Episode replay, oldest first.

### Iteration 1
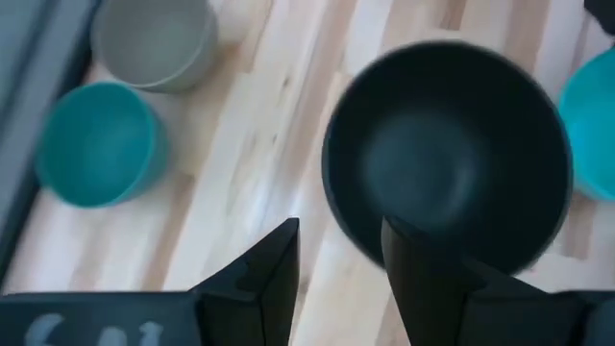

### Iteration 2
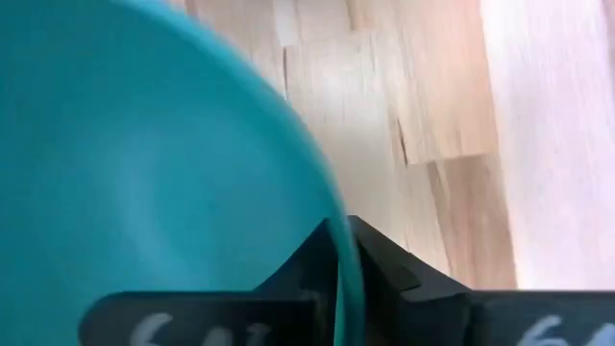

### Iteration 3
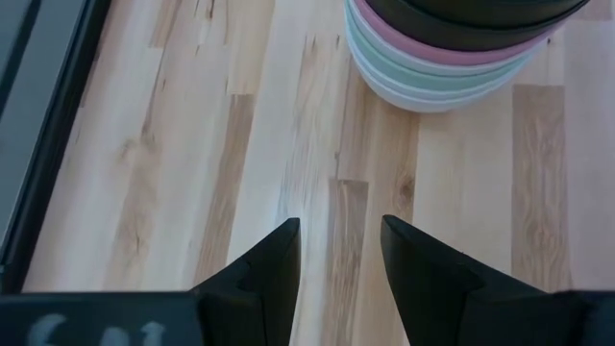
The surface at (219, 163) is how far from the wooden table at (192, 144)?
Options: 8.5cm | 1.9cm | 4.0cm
4.0cm
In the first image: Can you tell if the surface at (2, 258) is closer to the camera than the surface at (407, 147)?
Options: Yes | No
No
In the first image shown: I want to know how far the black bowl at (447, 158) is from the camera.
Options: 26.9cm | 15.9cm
26.9cm
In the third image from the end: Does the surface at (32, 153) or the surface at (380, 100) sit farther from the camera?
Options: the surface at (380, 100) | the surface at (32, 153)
the surface at (32, 153)
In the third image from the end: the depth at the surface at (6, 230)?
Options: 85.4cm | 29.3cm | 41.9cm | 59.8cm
41.9cm
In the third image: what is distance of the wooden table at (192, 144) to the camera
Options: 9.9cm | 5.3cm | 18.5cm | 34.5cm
34.5cm
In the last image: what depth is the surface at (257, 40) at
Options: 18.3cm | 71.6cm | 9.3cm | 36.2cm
36.2cm
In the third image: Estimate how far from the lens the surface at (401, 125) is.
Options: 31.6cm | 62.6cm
31.6cm
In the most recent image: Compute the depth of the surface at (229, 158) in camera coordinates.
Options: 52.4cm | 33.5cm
33.5cm
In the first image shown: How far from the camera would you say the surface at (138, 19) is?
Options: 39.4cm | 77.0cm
39.4cm
